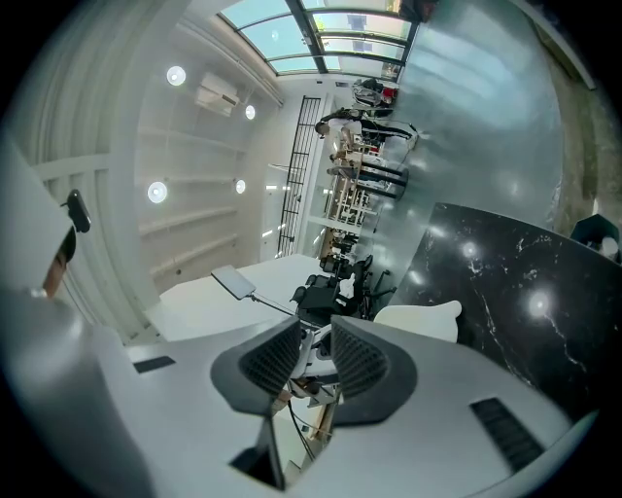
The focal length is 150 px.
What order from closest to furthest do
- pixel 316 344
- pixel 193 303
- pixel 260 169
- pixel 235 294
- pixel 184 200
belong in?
pixel 316 344 < pixel 235 294 < pixel 193 303 < pixel 184 200 < pixel 260 169

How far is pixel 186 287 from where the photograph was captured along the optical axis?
91.13 inches

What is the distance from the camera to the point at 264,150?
17.832 ft

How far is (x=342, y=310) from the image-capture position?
1663 millimetres

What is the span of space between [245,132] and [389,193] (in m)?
6.000

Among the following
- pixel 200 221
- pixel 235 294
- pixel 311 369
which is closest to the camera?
pixel 311 369

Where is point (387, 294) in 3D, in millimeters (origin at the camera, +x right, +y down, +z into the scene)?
(901, 587, 1592)

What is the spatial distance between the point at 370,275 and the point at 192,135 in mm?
6193

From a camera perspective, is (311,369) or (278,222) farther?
(278,222)

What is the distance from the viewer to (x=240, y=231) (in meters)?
6.281

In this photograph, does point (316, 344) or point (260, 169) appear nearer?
point (316, 344)

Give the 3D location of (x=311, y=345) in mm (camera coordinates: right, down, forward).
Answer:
(-1, 176, 227)

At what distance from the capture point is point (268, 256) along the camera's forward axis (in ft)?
22.570

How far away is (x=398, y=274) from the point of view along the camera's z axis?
1.523m

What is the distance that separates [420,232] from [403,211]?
0.716m

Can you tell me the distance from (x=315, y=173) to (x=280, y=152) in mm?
1885

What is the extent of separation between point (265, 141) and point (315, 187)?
2.965 meters

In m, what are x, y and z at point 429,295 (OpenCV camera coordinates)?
(0.218, 0.093, 0.222)

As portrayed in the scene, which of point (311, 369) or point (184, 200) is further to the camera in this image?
point (184, 200)

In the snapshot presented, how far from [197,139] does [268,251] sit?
528.2 cm

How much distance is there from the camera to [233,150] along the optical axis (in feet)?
15.796

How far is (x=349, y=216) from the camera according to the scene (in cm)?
595.1

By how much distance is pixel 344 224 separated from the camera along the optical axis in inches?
233.18
